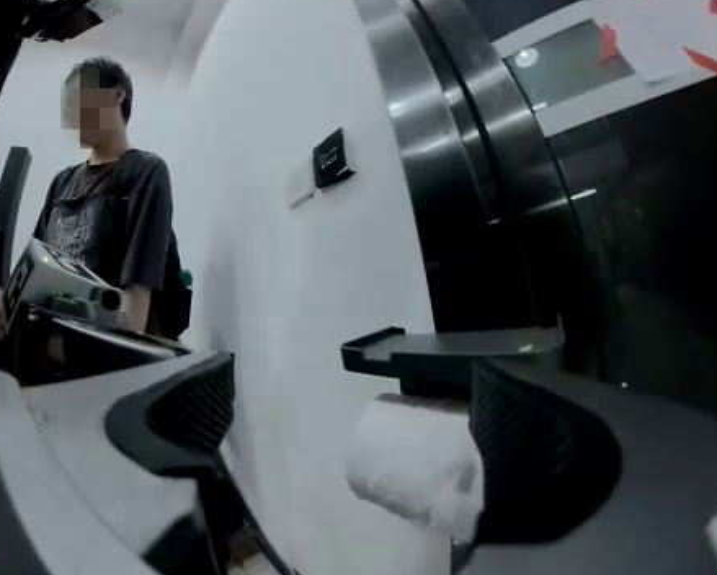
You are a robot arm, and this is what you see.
Depth reading at the surface at (376, 93)? Measure in m. Round it.
around 0.32 meters
Looking at this photo, is the surface at (350, 445) or the surface at (312, 458) farther from where the picture was taken?
the surface at (312, 458)
Give me the direct distance from the surface at (407, 203) to the surface at (312, 458). Measure in m. Round it.
around 0.50 meters
In this picture, how far from the camera is the surface at (381, 62)? Measure in m. Round it.
around 0.26 meters
